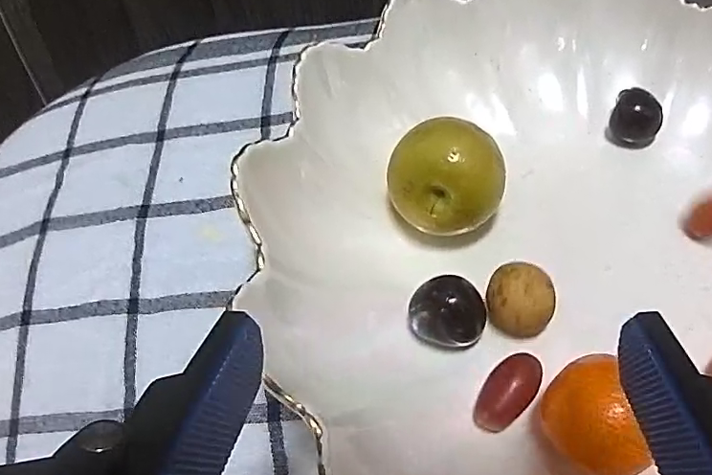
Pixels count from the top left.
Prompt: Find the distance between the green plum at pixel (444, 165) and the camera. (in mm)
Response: 223

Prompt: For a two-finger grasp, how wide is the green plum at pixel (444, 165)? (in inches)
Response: 1.8

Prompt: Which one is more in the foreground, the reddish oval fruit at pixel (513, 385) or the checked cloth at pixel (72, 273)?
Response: reddish oval fruit

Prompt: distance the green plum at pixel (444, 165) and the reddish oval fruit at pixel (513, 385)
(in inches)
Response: 3.4

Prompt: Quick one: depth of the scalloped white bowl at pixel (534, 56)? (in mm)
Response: 288

